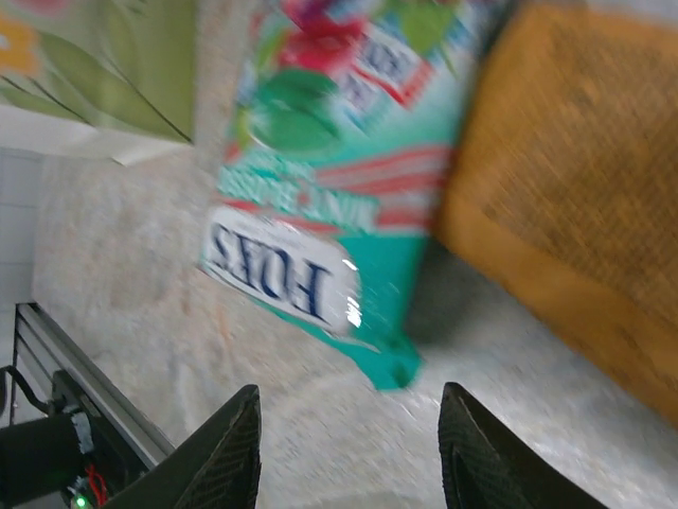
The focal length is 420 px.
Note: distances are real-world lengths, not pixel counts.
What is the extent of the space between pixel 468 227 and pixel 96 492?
36.9 centimetres

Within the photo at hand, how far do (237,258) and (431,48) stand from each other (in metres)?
0.10

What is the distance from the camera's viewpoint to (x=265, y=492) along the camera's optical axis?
21.0 cm

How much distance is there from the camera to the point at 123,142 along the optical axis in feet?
0.84

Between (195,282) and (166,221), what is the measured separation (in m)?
0.06

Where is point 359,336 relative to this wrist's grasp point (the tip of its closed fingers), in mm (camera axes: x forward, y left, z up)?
(35, -3, 9)

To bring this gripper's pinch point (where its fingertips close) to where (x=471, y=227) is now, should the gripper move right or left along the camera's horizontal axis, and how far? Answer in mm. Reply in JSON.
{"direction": "right", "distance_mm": 34}

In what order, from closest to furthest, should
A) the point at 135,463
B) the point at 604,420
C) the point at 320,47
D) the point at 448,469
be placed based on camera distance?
1. the point at 448,469
2. the point at 604,420
3. the point at 320,47
4. the point at 135,463

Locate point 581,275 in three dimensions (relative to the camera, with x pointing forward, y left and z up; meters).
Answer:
(0.101, -0.059, -0.005)

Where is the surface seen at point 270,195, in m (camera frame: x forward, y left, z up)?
(0.155, 0.027, 0.022)

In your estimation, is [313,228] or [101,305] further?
[101,305]

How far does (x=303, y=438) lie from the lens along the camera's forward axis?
19.2cm

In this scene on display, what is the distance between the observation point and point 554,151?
101 mm

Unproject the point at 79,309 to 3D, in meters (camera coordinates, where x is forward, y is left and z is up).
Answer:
(0.406, 0.260, -0.053)

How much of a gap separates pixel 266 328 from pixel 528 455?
0.16 m

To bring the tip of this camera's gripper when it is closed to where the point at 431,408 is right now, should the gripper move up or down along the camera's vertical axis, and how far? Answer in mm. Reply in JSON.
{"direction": "down", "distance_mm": 20}

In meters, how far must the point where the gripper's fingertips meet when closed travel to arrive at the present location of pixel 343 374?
0.08

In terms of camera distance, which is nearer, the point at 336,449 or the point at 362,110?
the point at 362,110

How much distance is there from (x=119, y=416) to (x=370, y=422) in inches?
10.17

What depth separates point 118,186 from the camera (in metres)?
0.34

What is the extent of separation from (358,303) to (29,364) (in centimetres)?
59.1

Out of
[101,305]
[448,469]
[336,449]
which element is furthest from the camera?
[101,305]

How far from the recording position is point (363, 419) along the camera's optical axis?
6.61 inches

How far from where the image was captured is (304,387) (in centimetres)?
19.1

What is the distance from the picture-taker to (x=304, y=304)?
0.470 ft

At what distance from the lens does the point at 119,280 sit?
34.0cm
